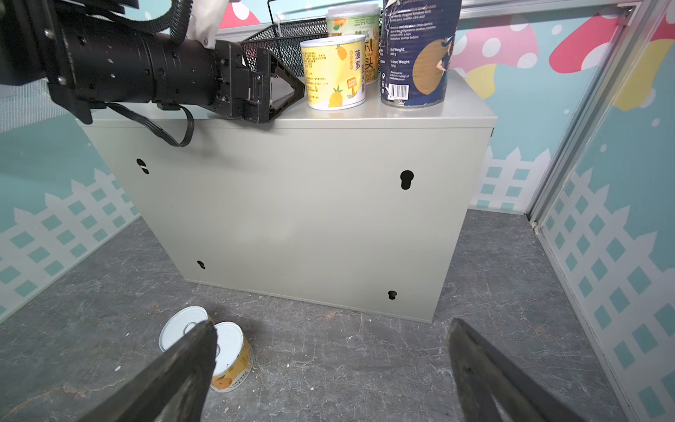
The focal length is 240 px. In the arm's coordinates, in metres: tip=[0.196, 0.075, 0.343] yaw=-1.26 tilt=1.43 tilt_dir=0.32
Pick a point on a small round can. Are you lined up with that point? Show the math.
Small round can: pixel (233, 350)
Going straight down, the gripper lands: below the image
Error right in the image ≈ -0.169 m
Error up in the image ≈ 0.127 m
Image right, in the arm's axes = (cos(yaw), sin(yaw)) = (cos(-1.26), sin(-1.26)) = (0.306, -0.952)
Image up, in the arm's axes = (-sin(yaw), cos(yaw)) = (0.952, 0.306)
Move = error right × image right + error up × image up = -0.169 × (0.306, -0.952) + 0.127 × (0.952, 0.306) = (0.069, 0.200) m
Target = tip + move = (0.196, 0.075) + (0.069, 0.200) = (0.265, 0.275) m
Distance to move = √(0.069² + 0.200²) = 0.212 m
Lined up (within 0.02 m)? 0.212 ≥ 0.02, so no
